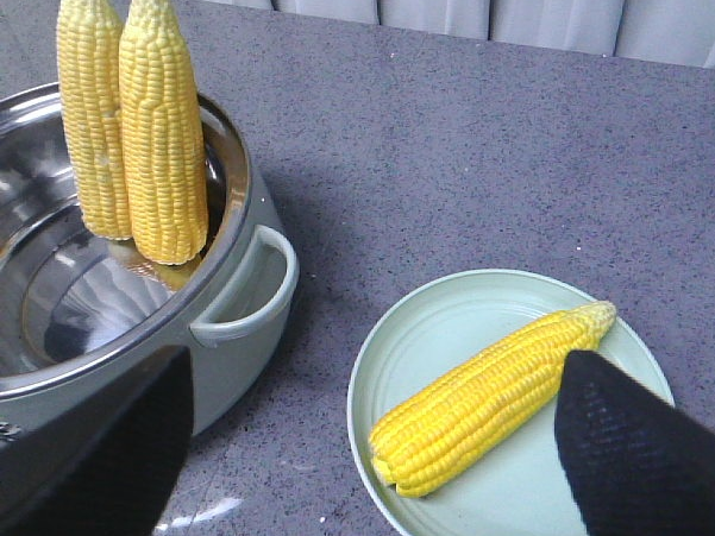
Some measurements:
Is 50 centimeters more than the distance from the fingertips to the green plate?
Yes
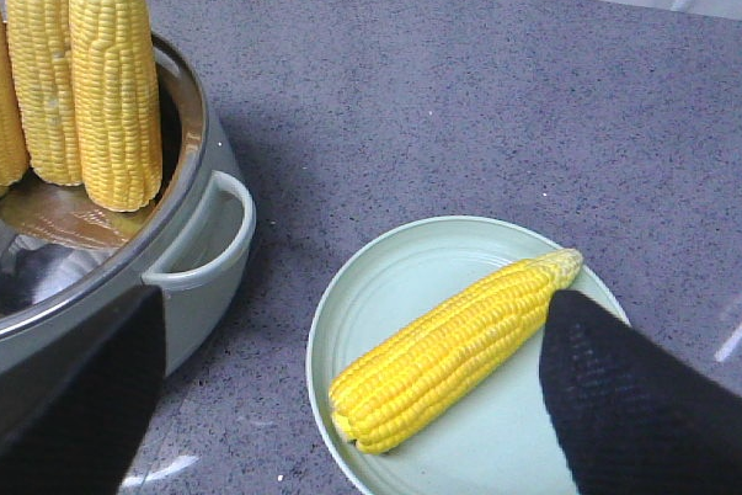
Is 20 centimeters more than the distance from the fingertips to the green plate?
No
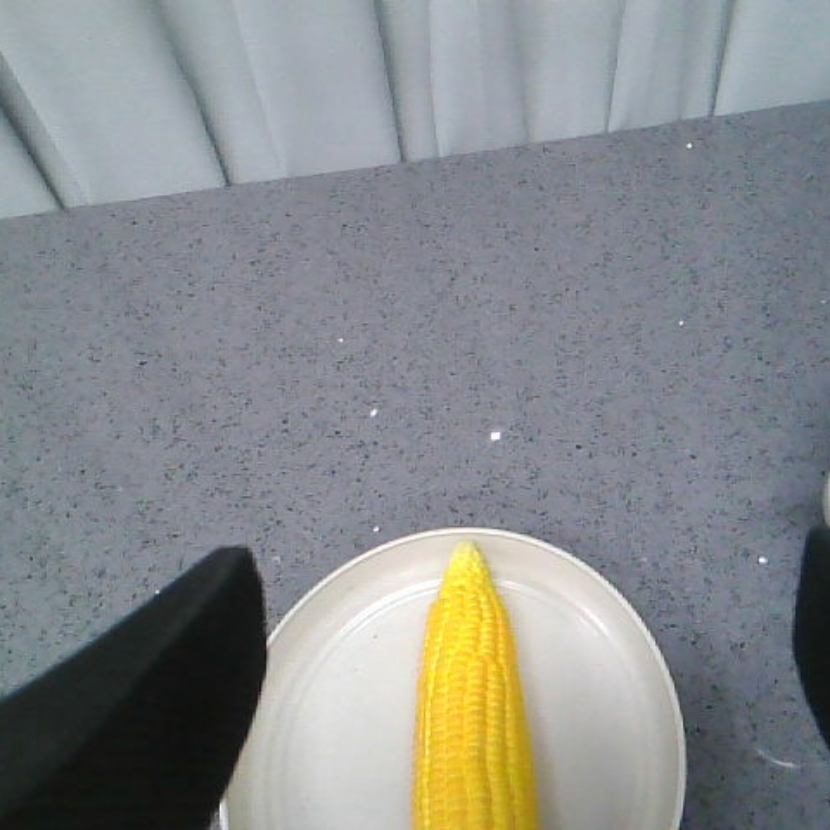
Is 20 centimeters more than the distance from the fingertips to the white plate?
No
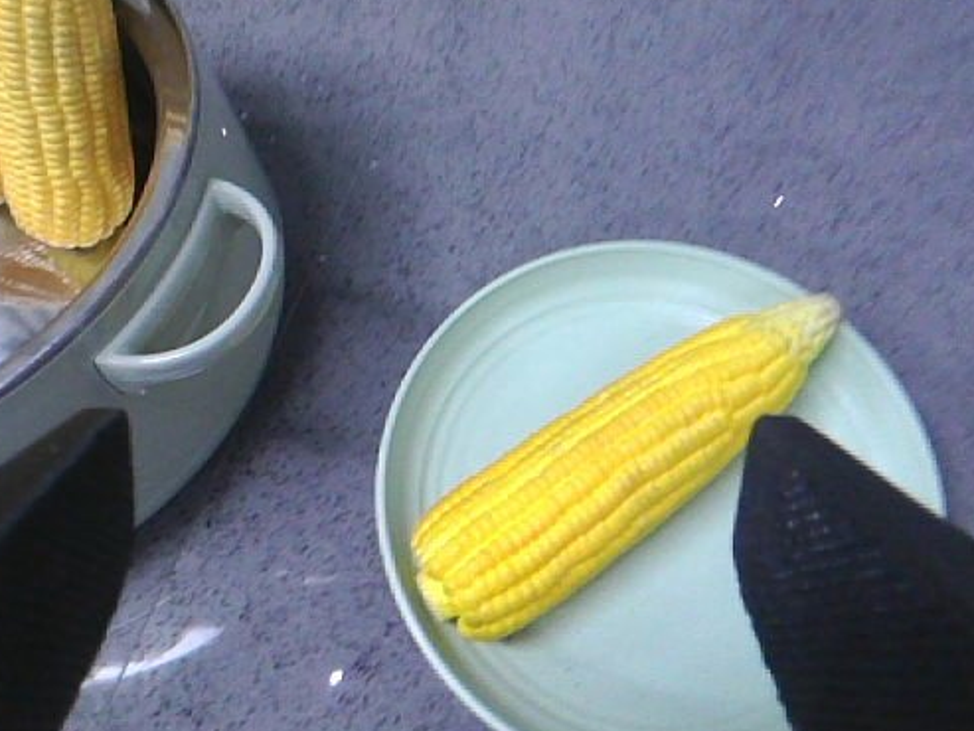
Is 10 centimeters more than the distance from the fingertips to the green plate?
No
